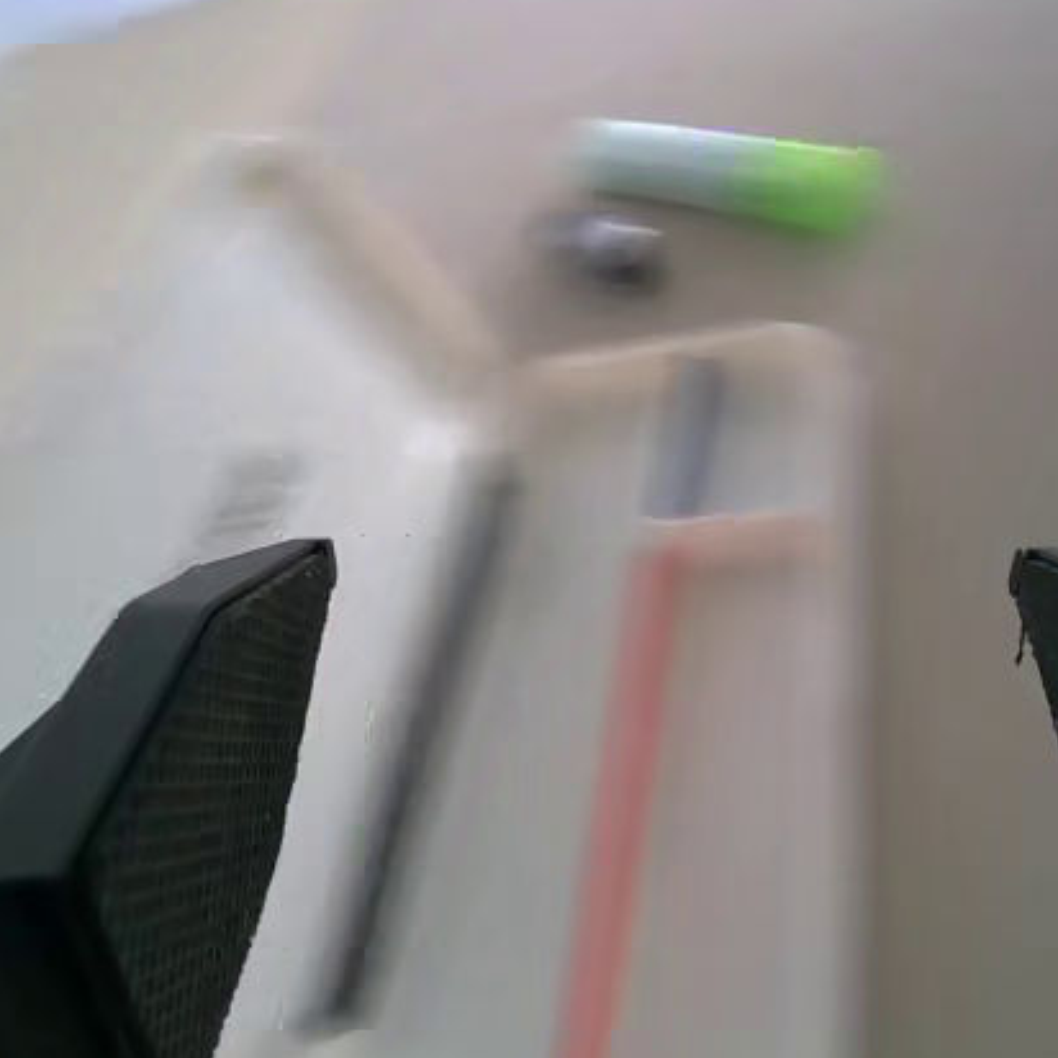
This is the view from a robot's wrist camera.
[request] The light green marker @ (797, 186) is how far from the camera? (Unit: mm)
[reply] 310 mm.
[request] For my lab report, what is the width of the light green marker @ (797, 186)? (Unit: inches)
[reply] 1.0 in.
